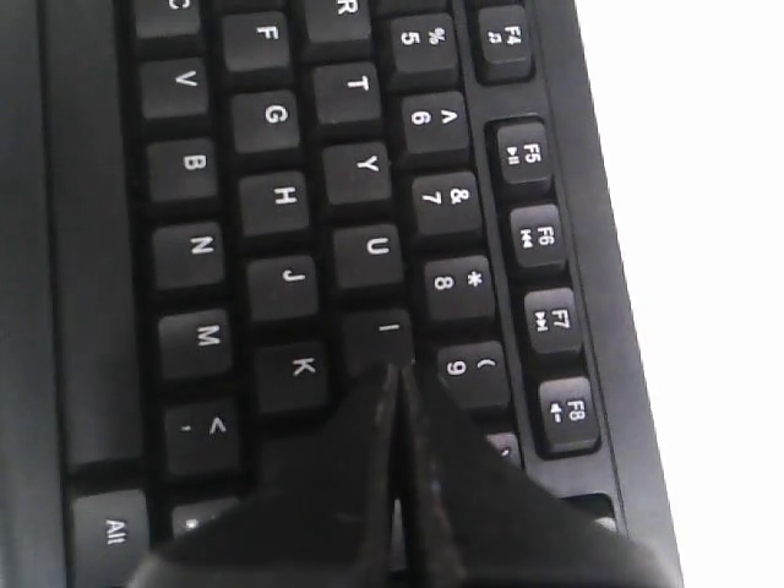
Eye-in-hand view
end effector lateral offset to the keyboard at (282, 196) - left by 2.5 centimeters
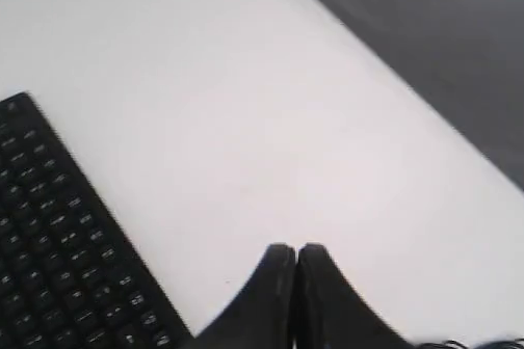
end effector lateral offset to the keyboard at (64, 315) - left by 17.0 centimeters
